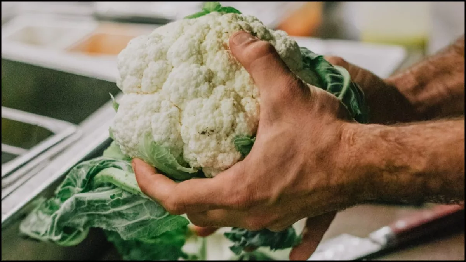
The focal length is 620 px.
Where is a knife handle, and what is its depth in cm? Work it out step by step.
Position in the image: (425, 223)
Opposite edges: (387, 243), (463, 209)
Apparent span = sqrt((463 - 387)^2 + (243 - 209)^2) = 83 px
True span: about 7.5 cm
Depth = focal length * true span / apparent span = 620 * 7.5 / 83 = 56.0 cm
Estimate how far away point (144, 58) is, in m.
0.39
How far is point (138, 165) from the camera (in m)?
0.38
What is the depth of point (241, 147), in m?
0.37
